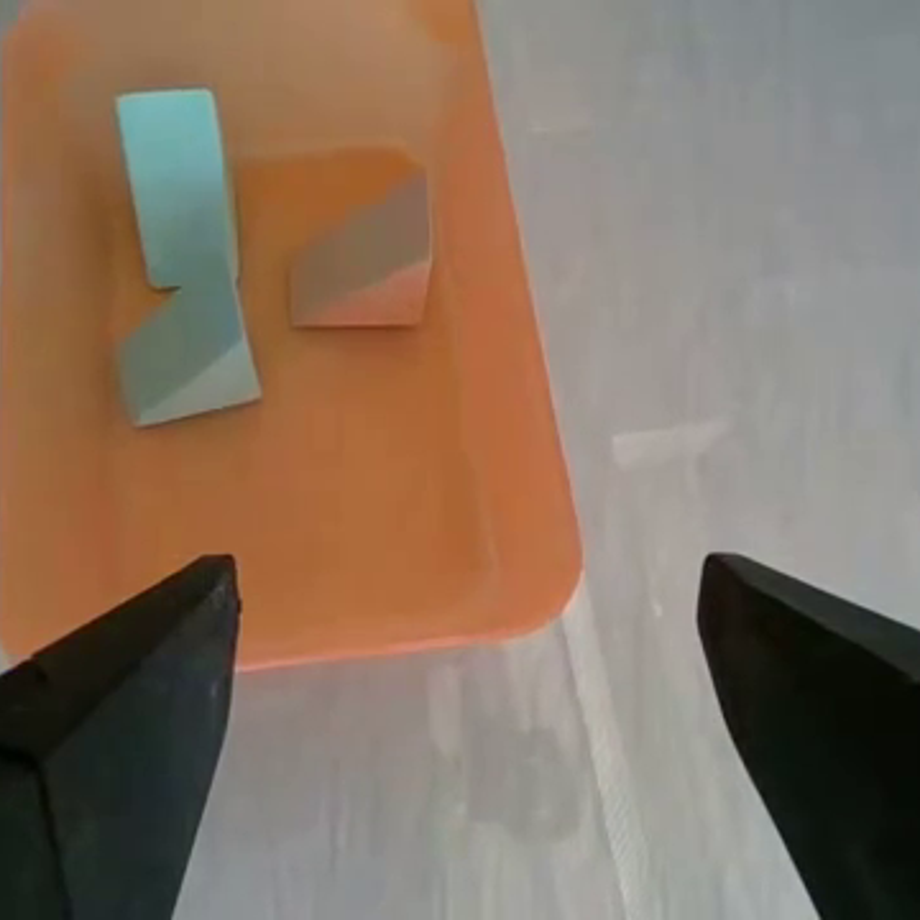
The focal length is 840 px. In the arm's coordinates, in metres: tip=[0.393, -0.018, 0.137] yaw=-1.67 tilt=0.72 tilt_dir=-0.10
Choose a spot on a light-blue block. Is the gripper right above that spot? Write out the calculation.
Light-blue block: at (177, 175)
Where the gripper would land: (420, 696)
Offset right in the image: about -0.072 m
Offset up in the image: about 0.147 m
Image right, in the arm's axes = (cos(yaw), sin(yaw)) = (cos(-1.67), sin(-1.67)) = (-0.099, -0.995)
Image up, in the arm's axes = (-sin(yaw), cos(yaw)) = (0.995, -0.099)
Move = offset right * image right + offset up * image up = -0.072 * (-0.099, -0.995) + 0.147 * (0.995, -0.099) = (0.153, 0.057) m
Target = tip + move = (0.393, -0.018) + (0.153, 0.057) = (0.546, 0.039) m
Distance to move = sqrt(0.153^2 + 0.057^2) = 0.163 m
Lined up (within 0.02 m)? 0.163 >= 0.02, so no
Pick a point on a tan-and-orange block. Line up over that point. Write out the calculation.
Tan-and-orange block: at (361, 277)
Where the gripper would land: (420, 696)
Offset right in the image: about -0.018 m
Offset up in the image: about 0.117 m
Image right, in the arm's axes = (cos(yaw), sin(yaw)) = (cos(-1.67), sin(-1.67)) = (-0.099, -0.995)
Image up, in the arm's axes = (-sin(yaw), cos(yaw)) = (0.995, -0.099)
Move = offset right * image right + offset up * image up = -0.018 * (-0.099, -0.995) + 0.117 * (0.995, -0.099) = (0.118, 0.006) m
Target = tip + move = (0.393, -0.018) + (0.118, 0.006) = (0.511, -0.012) m
Distance to move = sqrt(0.118^2 + 0.006^2) = 0.118 m
Lined up before the move (within 0.02 m)? 0.118 >= 0.02, so no
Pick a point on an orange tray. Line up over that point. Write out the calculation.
Orange tray: at (376, 484)
Where the gripper would land: (420, 696)
Offset right in the image: about -0.013 m
Offset up in the image: about 0.062 m
Image right, in the arm's axes = (cos(yaw), sin(yaw)) = (cos(-1.67), sin(-1.67)) = (-0.099, -0.995)
Image up, in the arm's axes = (-sin(yaw), cos(yaw)) = (0.995, -0.099)
Move = offset right * image right + offset up * image up = -0.013 * (-0.099, -0.995) + 0.062 * (0.995, -0.099) = (0.063, 0.007) m
Target = tip + move = (0.393, -0.018) + (0.063, 0.007) = (0.456, -0.011) m
Distance to move = sqrt(0.063^2 + 0.007^2) = 0.063 m
Lined up before the move (within 0.02 m)? 0.063 >= 0.02, so no
